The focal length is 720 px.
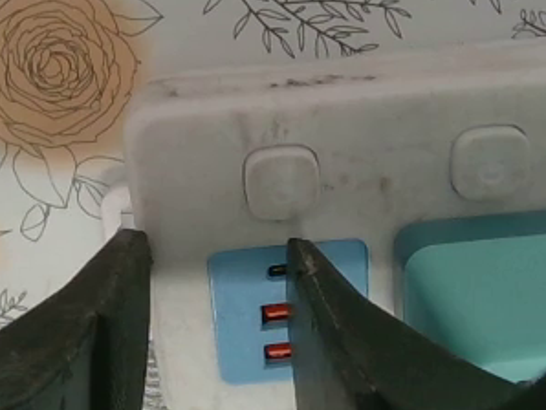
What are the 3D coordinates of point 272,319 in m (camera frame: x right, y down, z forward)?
(0.000, 0.025, 0.158)

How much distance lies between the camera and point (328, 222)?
0.498 feet

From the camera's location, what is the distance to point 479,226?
15.2 centimetres

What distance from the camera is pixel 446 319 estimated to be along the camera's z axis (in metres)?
0.134

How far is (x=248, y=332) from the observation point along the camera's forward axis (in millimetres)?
158

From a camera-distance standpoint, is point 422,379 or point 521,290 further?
point 521,290

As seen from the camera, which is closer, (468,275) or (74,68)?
(468,275)

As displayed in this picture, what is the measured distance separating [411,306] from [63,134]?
8.8 cm

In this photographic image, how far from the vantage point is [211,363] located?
0.540 feet

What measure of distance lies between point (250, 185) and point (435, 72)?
0.045 m

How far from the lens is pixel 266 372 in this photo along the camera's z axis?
164 mm

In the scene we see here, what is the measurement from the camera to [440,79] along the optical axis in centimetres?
14.6

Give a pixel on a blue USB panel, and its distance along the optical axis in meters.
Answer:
(246, 268), 0.153 meters

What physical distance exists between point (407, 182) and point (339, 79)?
0.025 metres

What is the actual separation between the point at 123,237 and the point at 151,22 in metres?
0.052

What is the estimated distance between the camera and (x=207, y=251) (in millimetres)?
152

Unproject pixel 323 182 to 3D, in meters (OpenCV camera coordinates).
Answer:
(0.010, -0.005, 0.148)

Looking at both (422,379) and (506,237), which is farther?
(506,237)
